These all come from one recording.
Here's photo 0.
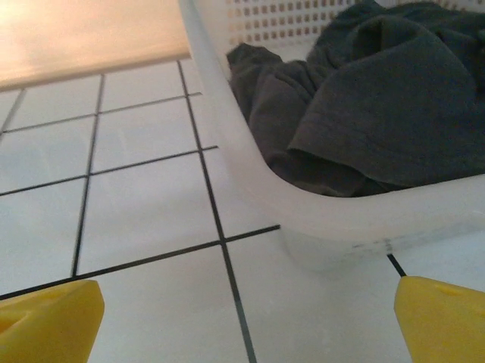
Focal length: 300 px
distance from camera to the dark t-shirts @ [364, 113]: 16 centimetres
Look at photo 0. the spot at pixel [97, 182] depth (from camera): 25 centimetres
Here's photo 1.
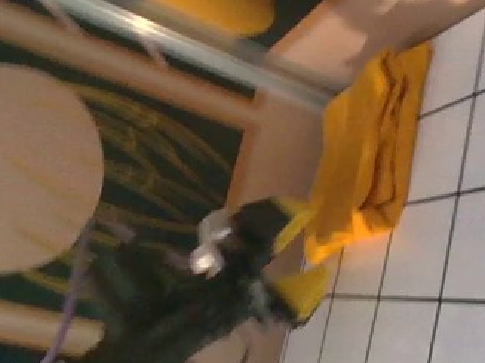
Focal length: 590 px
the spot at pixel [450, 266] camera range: 50 centimetres
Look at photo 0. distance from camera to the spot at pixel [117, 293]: 18 centimetres
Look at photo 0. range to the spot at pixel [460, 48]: 20 centimetres
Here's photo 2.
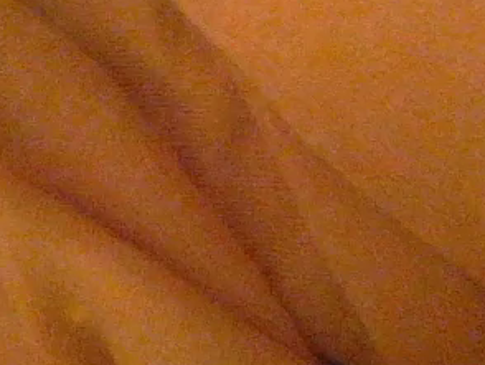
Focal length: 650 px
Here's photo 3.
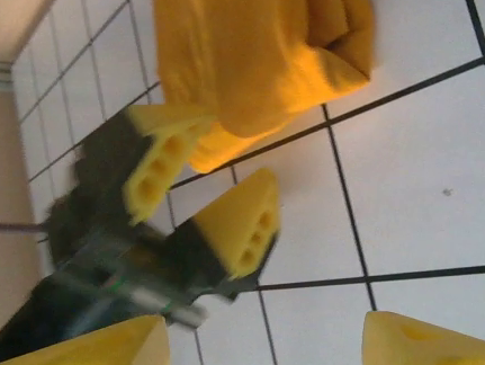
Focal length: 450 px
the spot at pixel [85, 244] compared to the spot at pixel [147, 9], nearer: The spot at pixel [85, 244]
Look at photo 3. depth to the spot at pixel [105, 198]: 19 centimetres
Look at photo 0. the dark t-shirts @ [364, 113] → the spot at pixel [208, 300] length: 14 centimetres
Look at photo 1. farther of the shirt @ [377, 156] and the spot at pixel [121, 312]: The shirt @ [377, 156]
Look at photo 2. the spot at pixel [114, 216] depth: 8 centimetres
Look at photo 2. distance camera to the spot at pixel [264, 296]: 8 centimetres
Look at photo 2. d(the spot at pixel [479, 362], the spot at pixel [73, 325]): 5 centimetres
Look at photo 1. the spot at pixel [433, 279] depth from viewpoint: 51 centimetres
